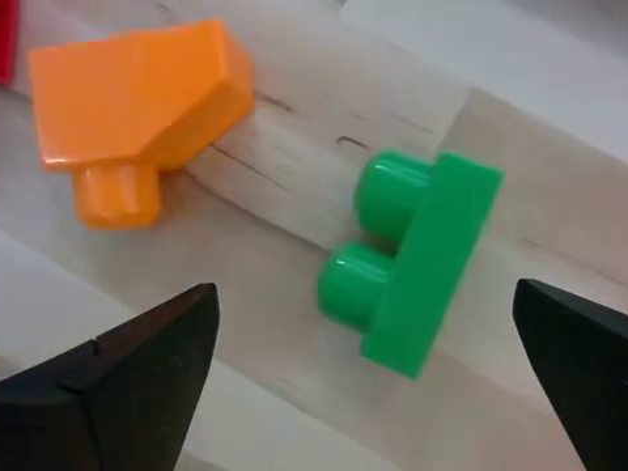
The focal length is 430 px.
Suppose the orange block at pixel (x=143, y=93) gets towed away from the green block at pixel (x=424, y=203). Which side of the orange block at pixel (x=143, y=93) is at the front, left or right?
Left
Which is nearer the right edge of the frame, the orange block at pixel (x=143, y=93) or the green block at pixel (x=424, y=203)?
The green block
